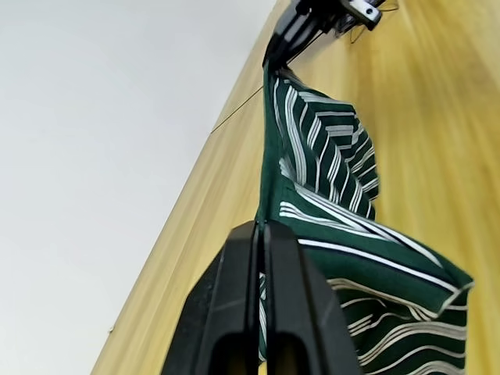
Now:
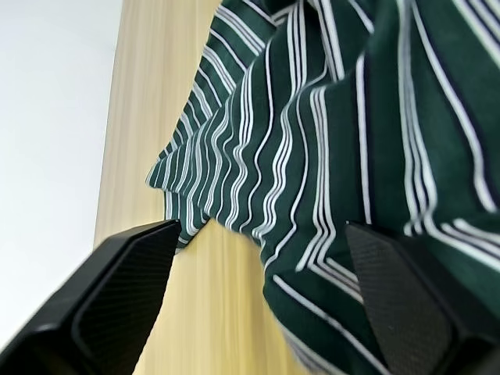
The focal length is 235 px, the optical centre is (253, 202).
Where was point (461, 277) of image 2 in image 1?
on the gripper
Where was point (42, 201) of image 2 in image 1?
[111, 248]
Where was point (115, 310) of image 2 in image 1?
on the gripper
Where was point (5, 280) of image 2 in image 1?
[50, 315]
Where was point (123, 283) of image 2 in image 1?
on the gripper
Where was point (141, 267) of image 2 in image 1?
on the gripper
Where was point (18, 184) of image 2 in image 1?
[100, 229]
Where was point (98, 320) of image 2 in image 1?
on the gripper
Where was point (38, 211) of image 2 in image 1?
[105, 256]
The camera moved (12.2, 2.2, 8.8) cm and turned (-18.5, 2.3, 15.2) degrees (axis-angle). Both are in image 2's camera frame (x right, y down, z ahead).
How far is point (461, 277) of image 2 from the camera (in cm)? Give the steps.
Match in image 1: it moves with the camera, so can't triangulate
Estimated depth ≈ 7.8 cm
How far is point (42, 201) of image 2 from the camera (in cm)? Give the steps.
Match in image 1: (111, 248)
Lens distortion: small
With the camera's turn undone = (111, 248) rotated by (18.5, -2.3, -15.2) degrees = (110, 209)
Disparity in x = 110 − 42 = 68 px
Pixels from centre = 110 − 253 = -143 px
Depth = (focal length × move right − pixels from centre × move ahead) ÷ disparity = (235 × 12.2 − (-143) × 8.8) ÷ 68 = (2867 − (-1258.4)) ÷ 68 = 4125.4 ÷ 68 = 60.7 cm
